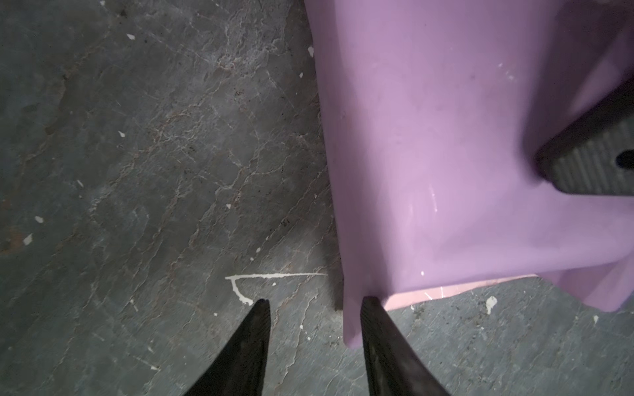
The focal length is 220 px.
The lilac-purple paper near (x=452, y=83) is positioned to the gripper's right.
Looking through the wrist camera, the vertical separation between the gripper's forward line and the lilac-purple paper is 8.4 centimeters up.
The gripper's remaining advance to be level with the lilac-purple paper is 2.1 centimeters.
